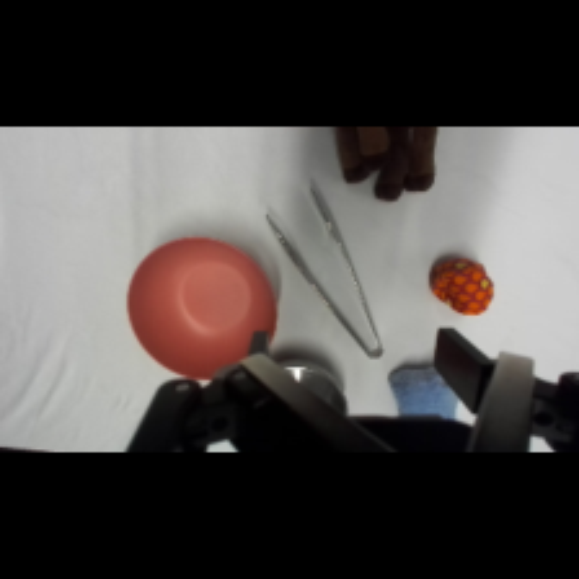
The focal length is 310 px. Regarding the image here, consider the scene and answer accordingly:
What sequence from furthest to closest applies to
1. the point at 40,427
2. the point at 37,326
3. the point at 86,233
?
the point at 40,427 → the point at 37,326 → the point at 86,233

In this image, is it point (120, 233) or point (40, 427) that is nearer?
point (120, 233)

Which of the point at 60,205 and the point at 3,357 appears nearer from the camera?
the point at 60,205

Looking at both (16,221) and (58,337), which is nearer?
(16,221)

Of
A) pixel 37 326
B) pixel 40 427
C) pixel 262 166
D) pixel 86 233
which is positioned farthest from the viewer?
pixel 40 427

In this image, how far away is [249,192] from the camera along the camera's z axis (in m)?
0.38

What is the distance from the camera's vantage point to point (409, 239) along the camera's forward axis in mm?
384

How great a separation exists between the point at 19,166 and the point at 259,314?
342 millimetres

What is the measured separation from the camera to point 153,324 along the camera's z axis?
1.273 feet

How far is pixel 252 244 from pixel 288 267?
0.178 feet

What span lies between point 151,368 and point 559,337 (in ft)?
1.83

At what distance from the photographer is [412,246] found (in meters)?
0.39

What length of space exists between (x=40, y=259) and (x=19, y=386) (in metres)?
0.20

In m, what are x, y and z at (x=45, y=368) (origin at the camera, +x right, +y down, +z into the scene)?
(-0.358, 0.110, 0.456)

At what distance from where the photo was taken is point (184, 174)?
1.227 ft

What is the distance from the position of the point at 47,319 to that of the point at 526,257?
2.080 ft

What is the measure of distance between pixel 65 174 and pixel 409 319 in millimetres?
467

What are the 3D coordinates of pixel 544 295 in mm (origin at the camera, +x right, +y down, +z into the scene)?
(322, 3, 397)

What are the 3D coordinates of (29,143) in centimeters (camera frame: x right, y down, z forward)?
(-31.0, -17.9, 37.2)

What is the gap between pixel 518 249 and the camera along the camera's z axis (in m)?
0.38

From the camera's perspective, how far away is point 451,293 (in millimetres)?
357

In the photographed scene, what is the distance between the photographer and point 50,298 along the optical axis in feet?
1.40

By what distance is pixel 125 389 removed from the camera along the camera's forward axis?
46.1cm
